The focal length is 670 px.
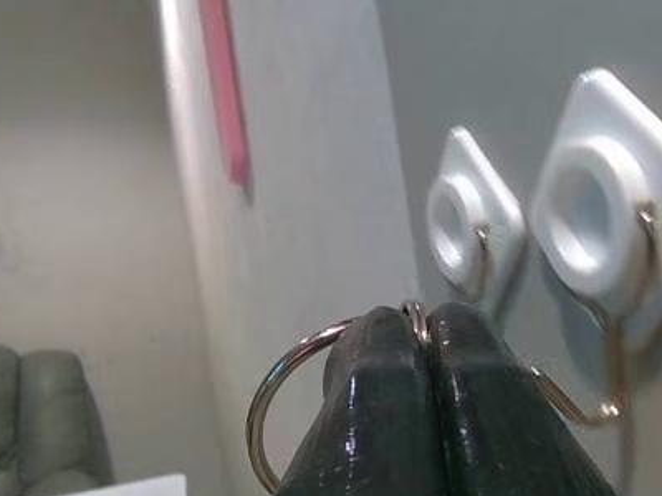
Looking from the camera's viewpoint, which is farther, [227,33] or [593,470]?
[227,33]

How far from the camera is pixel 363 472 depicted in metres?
0.060

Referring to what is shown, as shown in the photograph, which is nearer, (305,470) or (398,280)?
(305,470)

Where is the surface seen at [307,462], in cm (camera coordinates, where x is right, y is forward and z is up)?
(-0.2, 6.4, -2.1)

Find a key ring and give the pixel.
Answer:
(278, 402)

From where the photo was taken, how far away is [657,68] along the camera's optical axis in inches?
4.55

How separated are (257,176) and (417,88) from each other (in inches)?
13.59

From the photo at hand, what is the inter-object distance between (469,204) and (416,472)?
4.78 inches

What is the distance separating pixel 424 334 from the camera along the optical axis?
0.091 meters

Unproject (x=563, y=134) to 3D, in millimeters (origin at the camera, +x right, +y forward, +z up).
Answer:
(48, 136, 23)

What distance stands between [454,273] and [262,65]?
0.327m

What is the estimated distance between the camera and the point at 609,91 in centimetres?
12.3

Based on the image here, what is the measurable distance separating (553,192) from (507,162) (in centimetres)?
3.5

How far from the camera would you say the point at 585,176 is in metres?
0.127

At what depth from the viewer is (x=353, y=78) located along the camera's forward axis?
281mm

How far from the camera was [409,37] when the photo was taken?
0.713 feet

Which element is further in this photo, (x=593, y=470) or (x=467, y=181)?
(x=467, y=181)

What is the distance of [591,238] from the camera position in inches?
5.07
